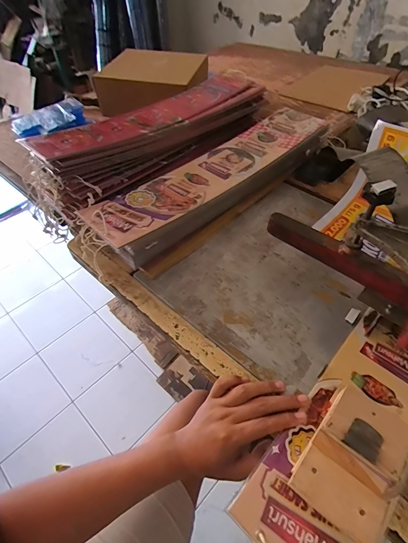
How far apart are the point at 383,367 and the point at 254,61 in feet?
4.16

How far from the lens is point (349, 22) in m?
1.45

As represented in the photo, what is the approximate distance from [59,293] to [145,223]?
1.36 m

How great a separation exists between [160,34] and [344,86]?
1433 mm

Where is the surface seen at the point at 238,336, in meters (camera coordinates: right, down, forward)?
(0.049, 0.093, 0.436)

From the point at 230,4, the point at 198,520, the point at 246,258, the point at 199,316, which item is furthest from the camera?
the point at 230,4

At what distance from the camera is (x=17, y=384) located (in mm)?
1322

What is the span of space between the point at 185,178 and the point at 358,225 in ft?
1.11

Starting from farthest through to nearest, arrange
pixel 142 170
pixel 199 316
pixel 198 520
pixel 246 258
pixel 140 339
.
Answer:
pixel 140 339
pixel 198 520
pixel 142 170
pixel 246 258
pixel 199 316

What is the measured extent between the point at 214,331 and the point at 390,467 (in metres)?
0.24

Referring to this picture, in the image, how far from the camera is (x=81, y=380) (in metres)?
1.32

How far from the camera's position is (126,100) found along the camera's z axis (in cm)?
94.4

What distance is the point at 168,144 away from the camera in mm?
640

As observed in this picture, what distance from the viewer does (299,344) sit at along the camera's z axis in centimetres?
43.0

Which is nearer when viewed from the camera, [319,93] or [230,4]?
[319,93]

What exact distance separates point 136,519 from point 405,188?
25.17 inches

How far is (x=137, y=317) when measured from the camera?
1.47 m

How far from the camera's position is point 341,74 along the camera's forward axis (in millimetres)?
1088

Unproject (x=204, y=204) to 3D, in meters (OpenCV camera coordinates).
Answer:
(0.000, -0.118, 0.540)

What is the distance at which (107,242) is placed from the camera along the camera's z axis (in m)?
0.50

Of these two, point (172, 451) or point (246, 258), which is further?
point (246, 258)

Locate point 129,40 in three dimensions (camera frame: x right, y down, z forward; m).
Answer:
(-0.453, -1.414, 1.873)

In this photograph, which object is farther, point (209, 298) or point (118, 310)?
point (118, 310)
